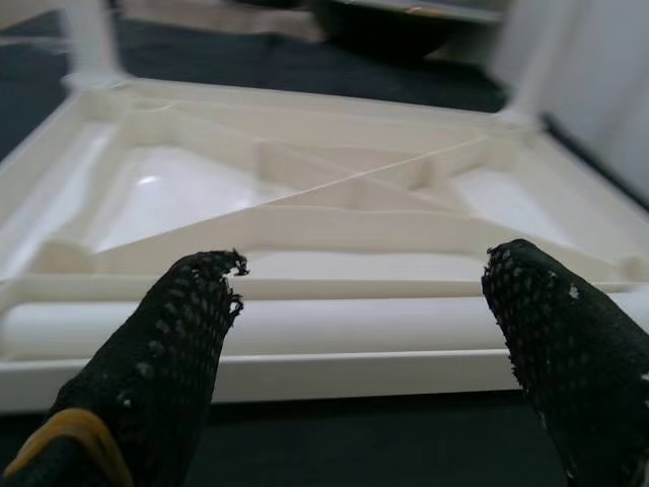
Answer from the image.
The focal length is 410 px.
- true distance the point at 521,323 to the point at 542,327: 0.6 cm.
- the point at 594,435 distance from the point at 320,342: 11.0 cm.
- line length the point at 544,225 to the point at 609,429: 29.6 cm.
